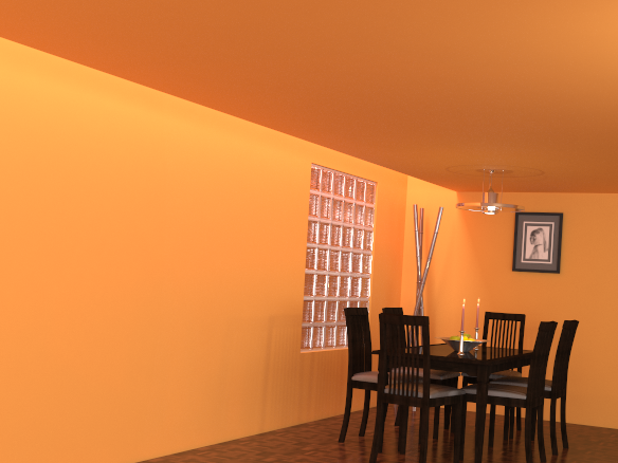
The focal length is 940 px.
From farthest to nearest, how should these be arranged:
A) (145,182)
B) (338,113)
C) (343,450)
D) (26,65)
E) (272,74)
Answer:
(343,450), (145,182), (338,113), (26,65), (272,74)

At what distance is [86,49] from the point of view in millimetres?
3328

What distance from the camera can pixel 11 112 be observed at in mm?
3842

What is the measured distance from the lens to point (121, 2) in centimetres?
272

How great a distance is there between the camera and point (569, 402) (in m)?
6.89

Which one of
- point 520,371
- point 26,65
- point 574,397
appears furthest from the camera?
point 574,397

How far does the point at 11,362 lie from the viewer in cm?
386

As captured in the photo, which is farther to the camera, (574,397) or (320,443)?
(574,397)

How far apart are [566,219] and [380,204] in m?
1.40

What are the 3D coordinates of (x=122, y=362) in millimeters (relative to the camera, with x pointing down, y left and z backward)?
(627, 895, -4490)

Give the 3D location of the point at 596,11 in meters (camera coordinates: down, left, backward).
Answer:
(-0.59, -0.76, -2.51)

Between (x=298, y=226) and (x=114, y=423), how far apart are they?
2021 millimetres

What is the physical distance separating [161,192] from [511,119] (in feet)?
5.77

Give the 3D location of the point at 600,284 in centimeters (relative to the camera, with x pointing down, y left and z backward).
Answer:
(39, -214, -685)

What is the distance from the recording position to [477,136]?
469 centimetres

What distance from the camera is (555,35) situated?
2.77 meters

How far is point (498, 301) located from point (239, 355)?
8.46ft

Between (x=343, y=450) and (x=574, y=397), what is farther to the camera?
(x=574, y=397)

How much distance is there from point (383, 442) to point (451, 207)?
2448 millimetres

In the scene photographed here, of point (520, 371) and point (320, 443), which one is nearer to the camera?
point (320, 443)

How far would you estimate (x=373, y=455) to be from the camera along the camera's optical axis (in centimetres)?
491

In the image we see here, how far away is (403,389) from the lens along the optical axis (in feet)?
16.0

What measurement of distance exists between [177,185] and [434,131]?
134 cm
